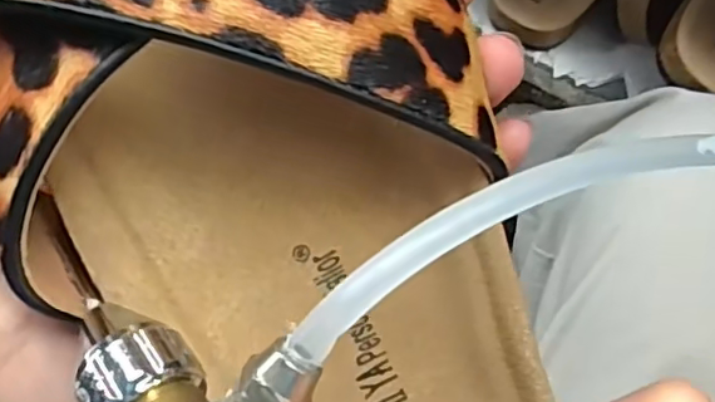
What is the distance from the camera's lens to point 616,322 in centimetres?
35.9

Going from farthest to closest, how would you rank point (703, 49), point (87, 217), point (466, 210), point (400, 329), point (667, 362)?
point (703, 49)
point (667, 362)
point (400, 329)
point (87, 217)
point (466, 210)

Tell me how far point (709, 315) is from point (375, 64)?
0.867 feet

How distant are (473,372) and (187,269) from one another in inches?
2.70

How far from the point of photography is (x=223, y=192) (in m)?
0.155

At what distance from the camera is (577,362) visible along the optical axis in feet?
1.229

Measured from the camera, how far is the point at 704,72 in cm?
41.2

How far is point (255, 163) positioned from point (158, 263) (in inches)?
1.11

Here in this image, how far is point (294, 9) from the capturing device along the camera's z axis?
118mm

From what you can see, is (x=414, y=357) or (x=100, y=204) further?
(x=414, y=357)

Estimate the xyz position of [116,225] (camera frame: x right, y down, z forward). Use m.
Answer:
(-0.048, 0.005, 0.148)

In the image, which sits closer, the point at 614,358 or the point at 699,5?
the point at 614,358

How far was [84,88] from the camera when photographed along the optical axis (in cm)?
11.6

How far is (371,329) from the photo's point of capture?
0.168 m

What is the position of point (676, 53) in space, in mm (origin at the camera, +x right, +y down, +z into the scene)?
(187, -87, 419)

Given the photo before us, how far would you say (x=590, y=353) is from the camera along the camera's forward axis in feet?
1.211

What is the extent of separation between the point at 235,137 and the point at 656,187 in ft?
0.828

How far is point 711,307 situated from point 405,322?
217 millimetres

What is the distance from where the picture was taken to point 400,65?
128 millimetres

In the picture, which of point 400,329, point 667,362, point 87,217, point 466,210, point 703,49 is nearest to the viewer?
point 466,210

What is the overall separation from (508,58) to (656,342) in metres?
0.236

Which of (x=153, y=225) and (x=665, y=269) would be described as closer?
(x=153, y=225)

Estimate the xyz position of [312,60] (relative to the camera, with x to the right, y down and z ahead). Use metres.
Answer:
(-0.007, -0.023, 0.120)
